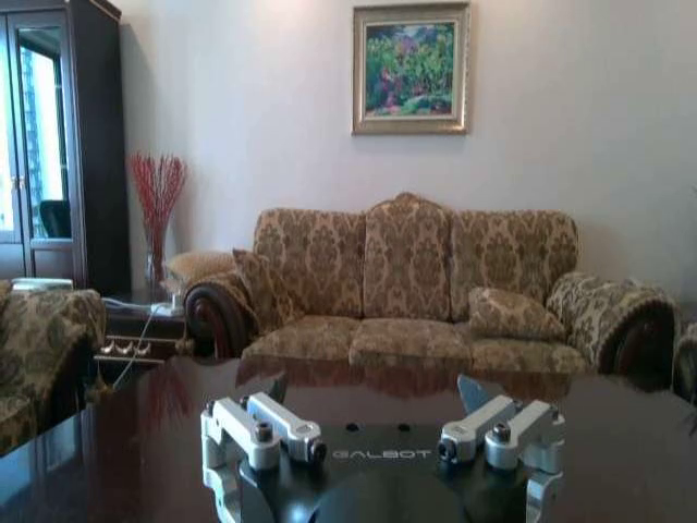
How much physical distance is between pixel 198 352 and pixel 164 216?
1.17 meters

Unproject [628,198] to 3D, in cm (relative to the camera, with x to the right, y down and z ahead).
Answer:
(186.9, -35.7, 235.7)

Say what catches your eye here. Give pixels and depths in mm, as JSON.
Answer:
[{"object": "sofa", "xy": [413, 283], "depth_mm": 2247}, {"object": "glossy table", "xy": [110, 437], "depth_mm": 854}, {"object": "framed painting", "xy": [410, 68], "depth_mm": 2510}]

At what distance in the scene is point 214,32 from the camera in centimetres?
266.8

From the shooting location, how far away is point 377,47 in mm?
2520

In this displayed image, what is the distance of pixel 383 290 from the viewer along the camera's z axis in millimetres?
2268

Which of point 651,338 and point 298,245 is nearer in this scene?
point 651,338

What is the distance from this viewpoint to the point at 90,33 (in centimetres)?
247.5

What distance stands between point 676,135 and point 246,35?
3004 millimetres

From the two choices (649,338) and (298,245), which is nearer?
(649,338)

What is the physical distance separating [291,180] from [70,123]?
1.50 meters

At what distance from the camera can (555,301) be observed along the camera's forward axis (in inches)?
80.04

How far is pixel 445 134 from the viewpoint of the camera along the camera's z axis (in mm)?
2528

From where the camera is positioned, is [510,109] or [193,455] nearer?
[193,455]

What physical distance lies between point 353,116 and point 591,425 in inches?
83.03

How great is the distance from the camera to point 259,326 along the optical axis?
1.89m

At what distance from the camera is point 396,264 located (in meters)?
2.28

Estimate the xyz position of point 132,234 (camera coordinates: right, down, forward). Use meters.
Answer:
(-1.791, -0.213, 2.885)
